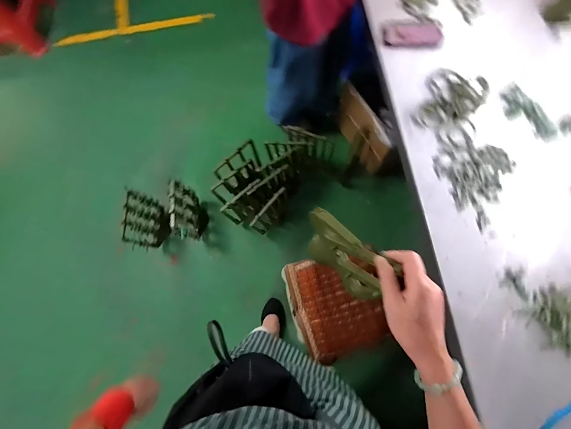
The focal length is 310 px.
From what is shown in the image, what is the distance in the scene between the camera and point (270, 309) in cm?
136.5

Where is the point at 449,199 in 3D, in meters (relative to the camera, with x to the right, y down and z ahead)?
(0.391, -0.036, 0.730)

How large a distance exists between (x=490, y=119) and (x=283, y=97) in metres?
0.772

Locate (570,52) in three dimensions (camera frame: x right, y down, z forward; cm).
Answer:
(77.2, -43.8, 82.8)

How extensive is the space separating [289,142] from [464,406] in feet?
3.598

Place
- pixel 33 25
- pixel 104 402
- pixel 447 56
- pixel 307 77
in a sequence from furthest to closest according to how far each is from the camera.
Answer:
pixel 33 25, pixel 307 77, pixel 447 56, pixel 104 402

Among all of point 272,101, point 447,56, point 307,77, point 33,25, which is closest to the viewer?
point 447,56

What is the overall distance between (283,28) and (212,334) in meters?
0.824

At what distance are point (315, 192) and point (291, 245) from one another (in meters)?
0.283

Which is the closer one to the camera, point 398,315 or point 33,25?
point 398,315

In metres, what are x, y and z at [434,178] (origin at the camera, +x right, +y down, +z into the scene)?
(0.359, -0.086, 0.738)

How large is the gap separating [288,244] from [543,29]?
45.63 inches

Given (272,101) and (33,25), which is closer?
(272,101)

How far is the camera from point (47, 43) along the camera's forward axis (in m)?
1.756

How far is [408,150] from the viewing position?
756 millimetres

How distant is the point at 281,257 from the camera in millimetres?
1495

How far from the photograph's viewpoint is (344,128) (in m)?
1.430

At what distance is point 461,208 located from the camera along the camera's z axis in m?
0.728

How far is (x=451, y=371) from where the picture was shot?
1.121 ft

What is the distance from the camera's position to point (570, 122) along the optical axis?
2.455 feet

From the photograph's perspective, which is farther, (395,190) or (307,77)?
(395,190)

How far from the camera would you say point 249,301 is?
1.473 meters

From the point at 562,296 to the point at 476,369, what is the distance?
252mm
